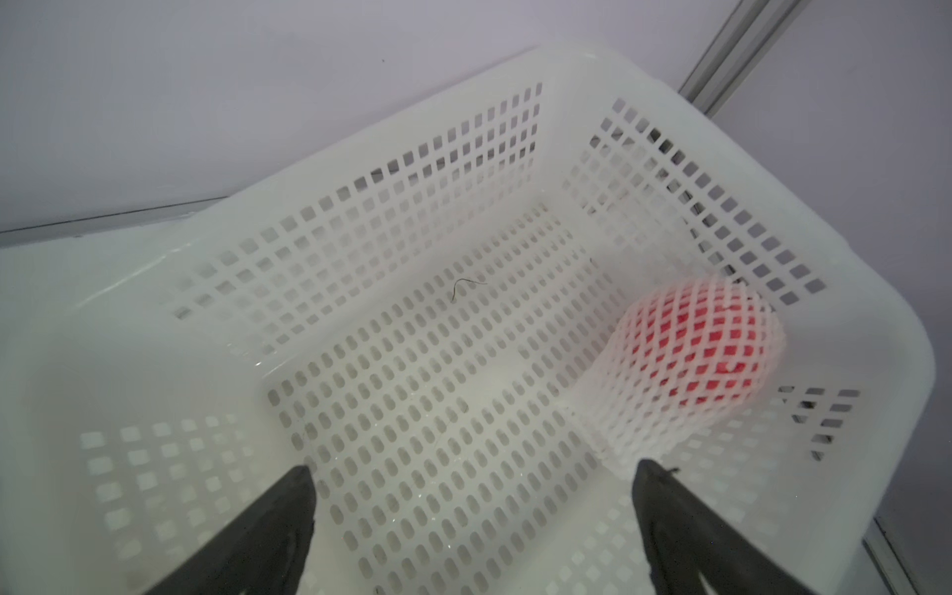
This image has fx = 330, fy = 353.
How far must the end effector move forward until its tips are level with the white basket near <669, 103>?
In the gripper's forward direction, the gap from the tips to the white basket near <669, 103> measures 175 mm.
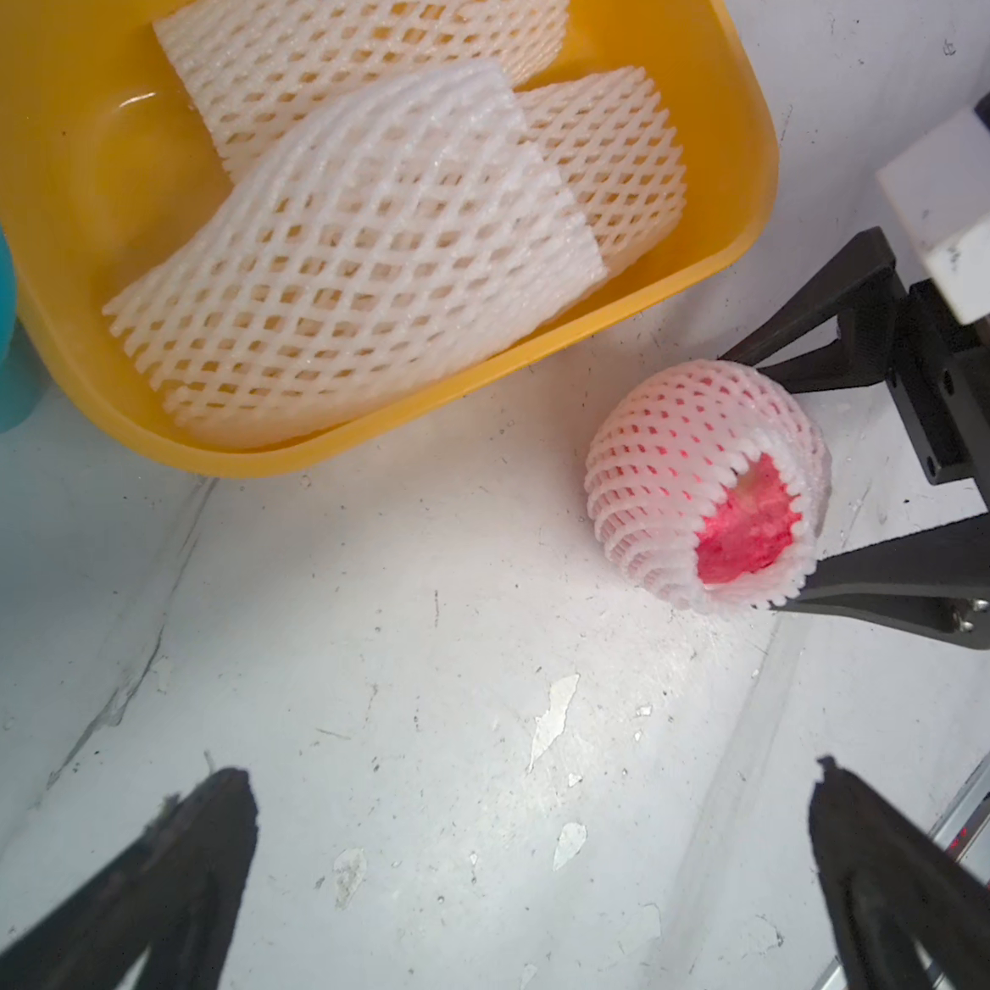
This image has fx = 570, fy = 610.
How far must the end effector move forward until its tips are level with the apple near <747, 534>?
In the gripper's forward direction, the gap from the tips to the apple near <747, 534> measures 97 mm.
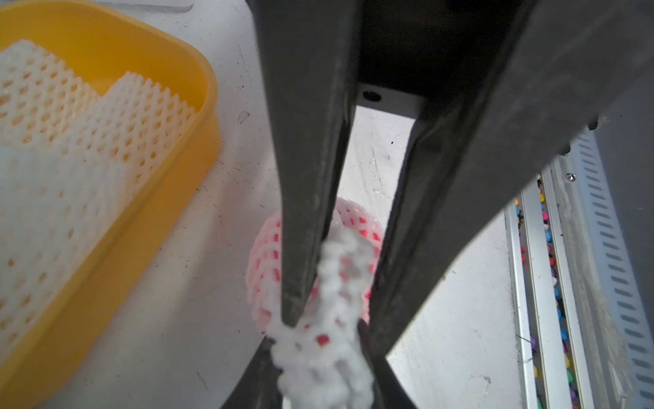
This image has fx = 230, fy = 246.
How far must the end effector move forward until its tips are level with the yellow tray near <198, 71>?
In the gripper's forward direction, the gap from the tips to the yellow tray near <198, 71> measures 127 mm.
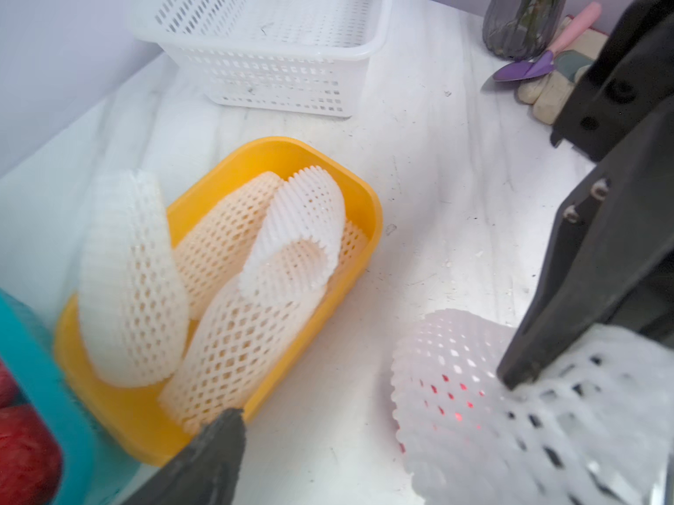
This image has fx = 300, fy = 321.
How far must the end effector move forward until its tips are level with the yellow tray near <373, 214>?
In the gripper's forward direction, the gap from the tips to the yellow tray near <373, 214> measures 186 mm.
